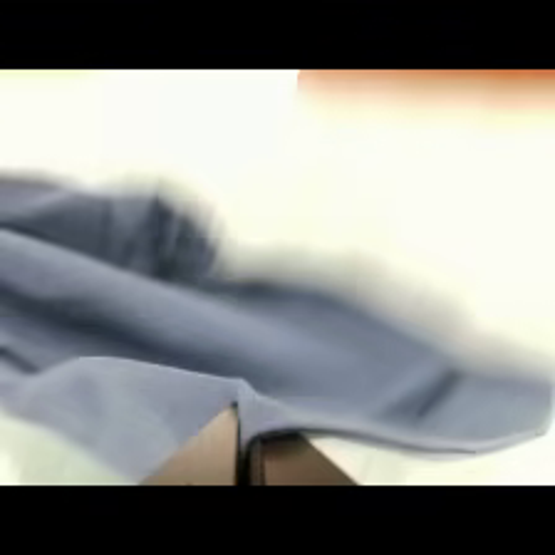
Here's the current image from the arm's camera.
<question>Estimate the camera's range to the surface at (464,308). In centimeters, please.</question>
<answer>50.3</answer>
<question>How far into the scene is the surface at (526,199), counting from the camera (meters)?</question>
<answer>0.507</answer>
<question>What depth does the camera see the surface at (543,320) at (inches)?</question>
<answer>18.9</answer>
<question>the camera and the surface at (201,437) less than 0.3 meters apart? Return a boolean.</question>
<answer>true</answer>
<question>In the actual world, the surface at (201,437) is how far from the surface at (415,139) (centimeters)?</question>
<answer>47.1</answer>
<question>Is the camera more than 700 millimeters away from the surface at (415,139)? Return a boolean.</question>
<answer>false</answer>
